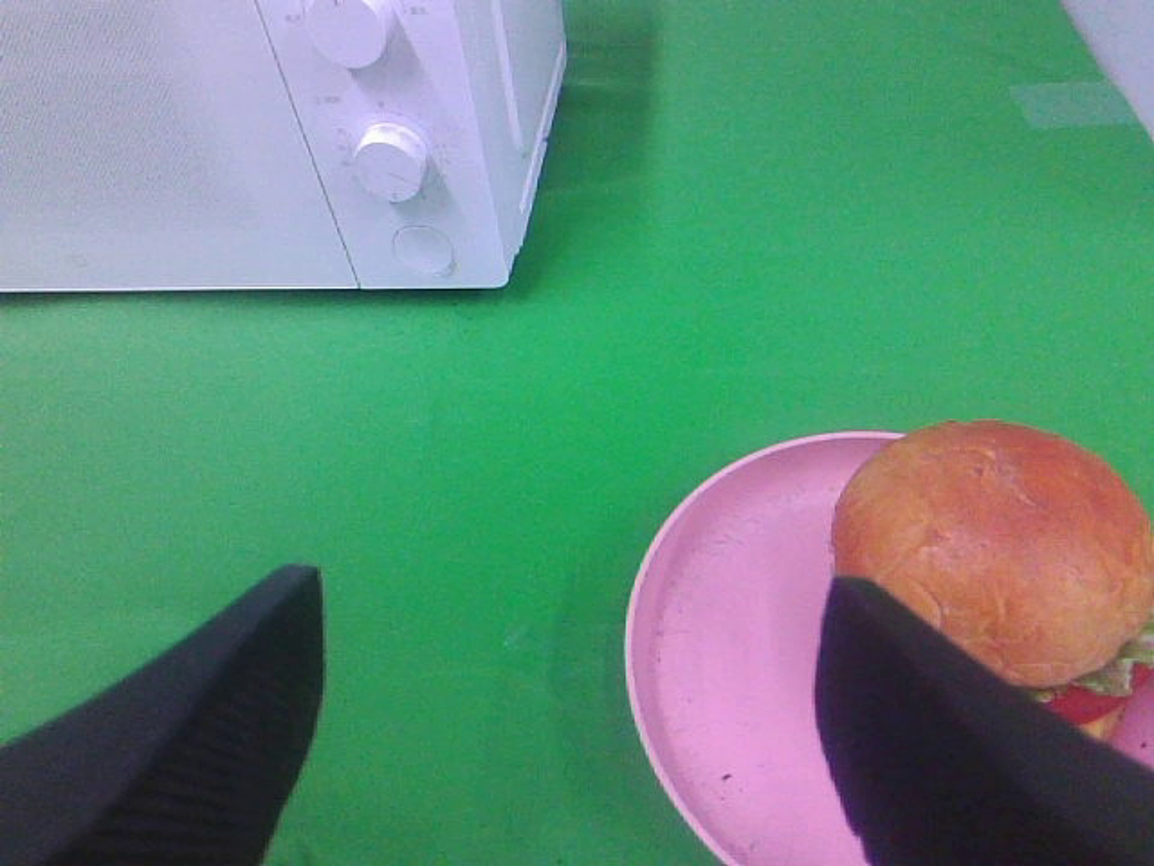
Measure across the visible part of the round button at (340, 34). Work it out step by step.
Actual size ~ 3.8 cm
Endpoints: (309, 34), (390, 34)
Size in the image = 390 - 309 = 81 px
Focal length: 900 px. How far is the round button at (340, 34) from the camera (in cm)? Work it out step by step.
Depth = focal length * actual size / size in the image = 900 * 3.8 / 81 = 42.2 cm
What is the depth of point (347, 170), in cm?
48.5
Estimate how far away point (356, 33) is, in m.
0.41
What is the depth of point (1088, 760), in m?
0.08
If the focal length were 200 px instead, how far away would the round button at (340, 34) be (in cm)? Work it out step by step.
Depth = focal length * actual size / size in the image = 200 * 3.8 / 81 = 9.4 cm
